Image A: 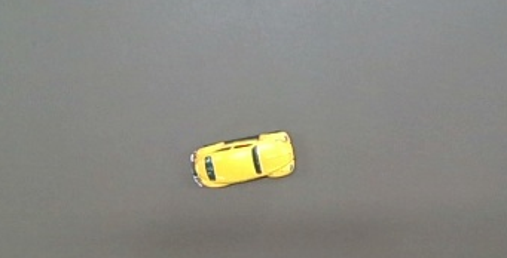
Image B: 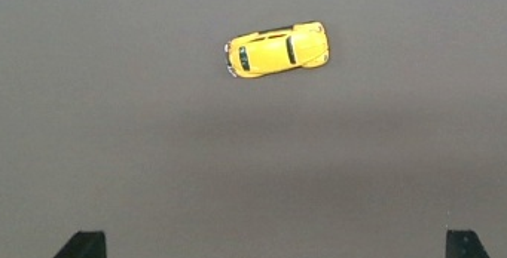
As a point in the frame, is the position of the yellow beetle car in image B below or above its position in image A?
above
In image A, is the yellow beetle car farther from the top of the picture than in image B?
yes
